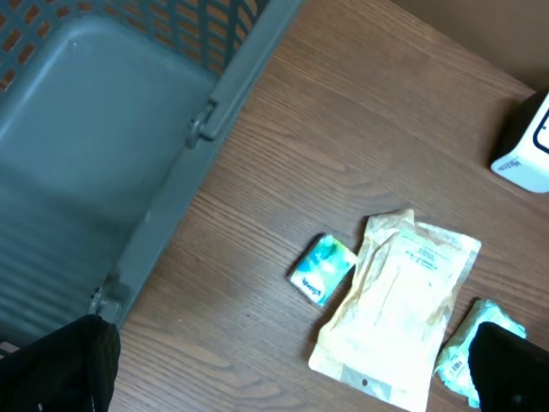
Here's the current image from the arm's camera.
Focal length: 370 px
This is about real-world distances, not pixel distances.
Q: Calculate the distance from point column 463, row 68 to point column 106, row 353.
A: 23 inches
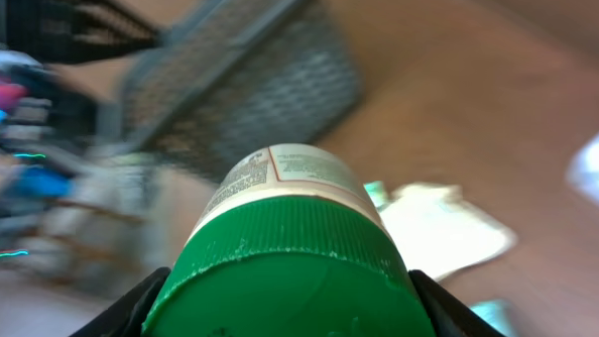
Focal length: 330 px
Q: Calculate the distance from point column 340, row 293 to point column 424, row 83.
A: 24 inches
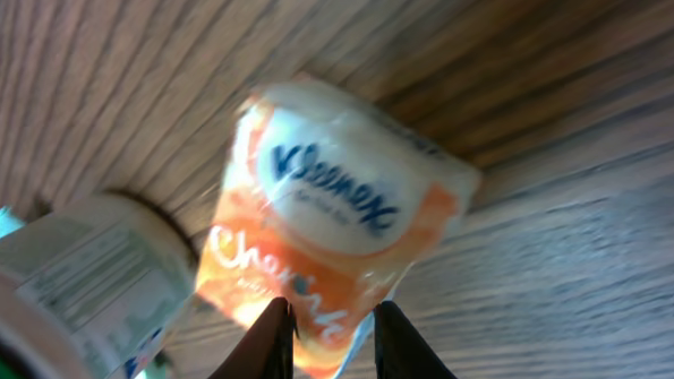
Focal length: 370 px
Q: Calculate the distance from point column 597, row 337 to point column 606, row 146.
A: 2 inches
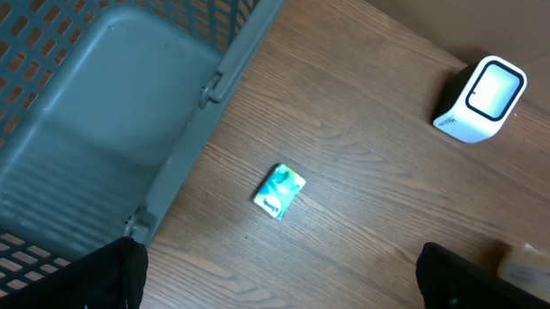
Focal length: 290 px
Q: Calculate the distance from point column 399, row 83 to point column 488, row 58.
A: 5 inches
